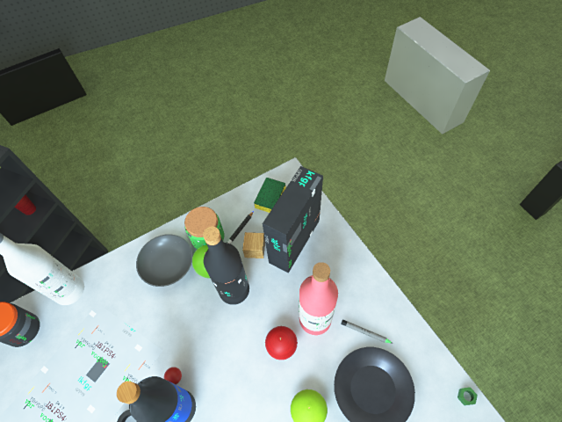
Euclidean the jar @ [199, 223]–the bowl @ [164, 260] = 0.15m
the bowl @ [164, 260] camera depth = 1.03m
depth reading for the jar @ [199, 223] = 0.98m
further back: the point at [146, 368] or the bottle @ [317, 301] = the point at [146, 368]
est. distance the bottle @ [317, 301] to the point at [37, 174] = 2.16m
Euclidean distance the point at [279, 280] to the point at [146, 368] = 0.36m
